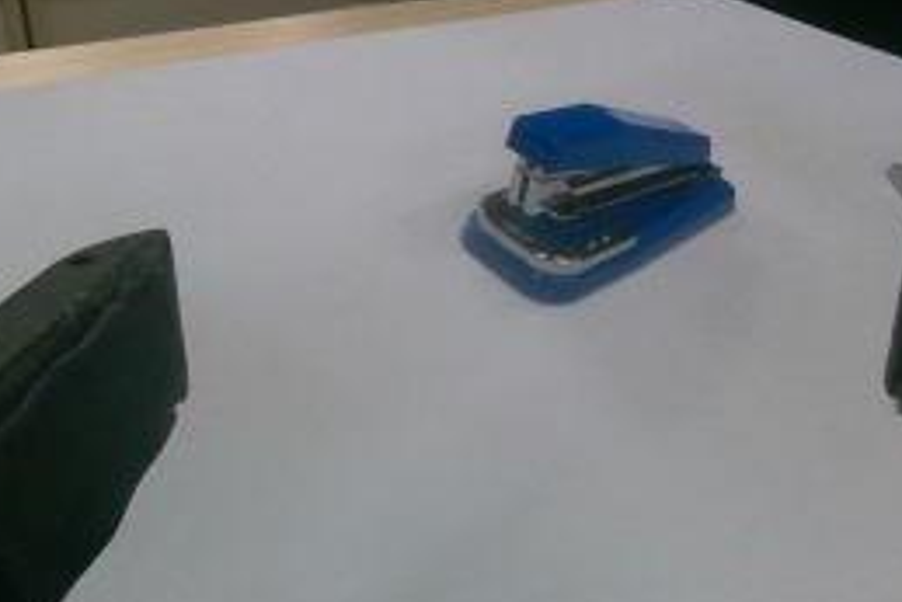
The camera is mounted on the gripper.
The blue stapler measures 71 millimeters across.
The blue stapler lies at roughly 308 millimeters from the camera.
